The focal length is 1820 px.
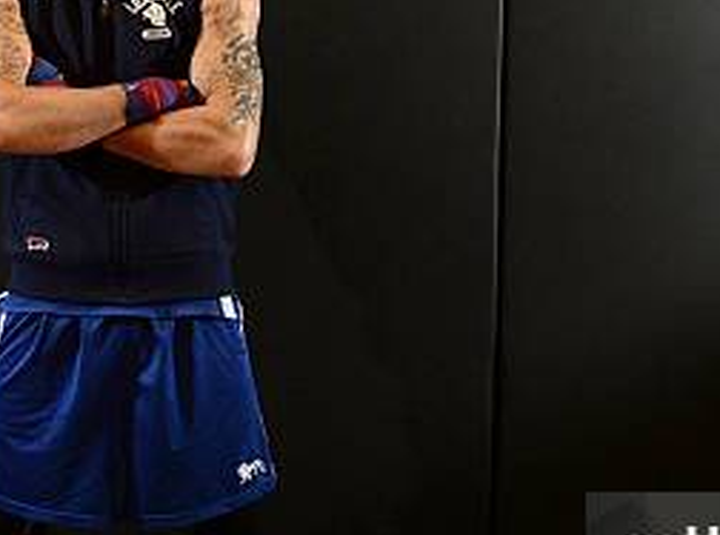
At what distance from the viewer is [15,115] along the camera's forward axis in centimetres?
275

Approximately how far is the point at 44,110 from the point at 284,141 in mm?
516

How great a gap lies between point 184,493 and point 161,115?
59cm

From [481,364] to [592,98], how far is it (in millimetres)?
498

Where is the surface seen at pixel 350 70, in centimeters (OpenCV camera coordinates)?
(-2, -34, 312)

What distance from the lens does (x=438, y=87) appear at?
3.12 m

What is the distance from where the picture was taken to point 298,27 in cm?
312

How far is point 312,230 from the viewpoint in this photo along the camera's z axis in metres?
3.14

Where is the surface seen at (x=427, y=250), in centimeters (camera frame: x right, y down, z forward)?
(12, -3, 314)

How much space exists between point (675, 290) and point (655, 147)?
25 centimetres

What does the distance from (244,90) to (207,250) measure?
0.26 m

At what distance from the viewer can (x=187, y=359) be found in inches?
113

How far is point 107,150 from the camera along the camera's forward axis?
283cm

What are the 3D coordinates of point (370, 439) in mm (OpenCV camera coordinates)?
(18, 300, 3164)

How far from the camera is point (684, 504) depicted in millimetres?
3195

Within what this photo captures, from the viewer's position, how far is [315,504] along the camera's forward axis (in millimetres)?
3171

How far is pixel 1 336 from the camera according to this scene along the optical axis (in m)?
2.89

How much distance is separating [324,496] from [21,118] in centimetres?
87
